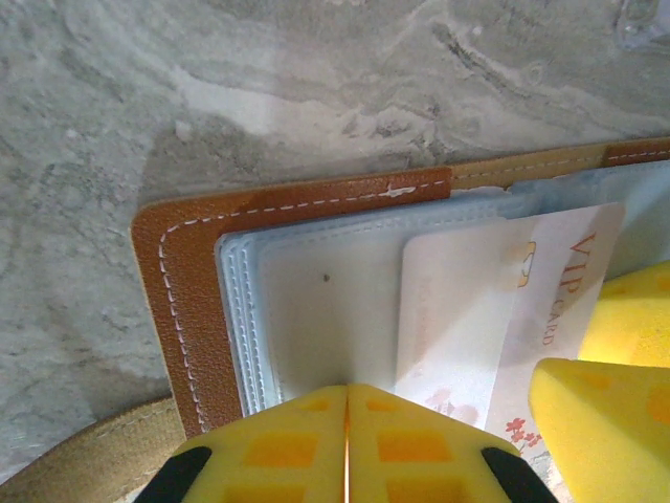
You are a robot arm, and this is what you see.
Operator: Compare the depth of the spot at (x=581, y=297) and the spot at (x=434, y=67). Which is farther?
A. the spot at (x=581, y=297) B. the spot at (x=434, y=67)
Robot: A
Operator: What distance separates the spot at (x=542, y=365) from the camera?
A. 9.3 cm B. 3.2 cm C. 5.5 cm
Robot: A
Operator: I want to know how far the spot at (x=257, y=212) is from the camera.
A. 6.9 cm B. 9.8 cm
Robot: A
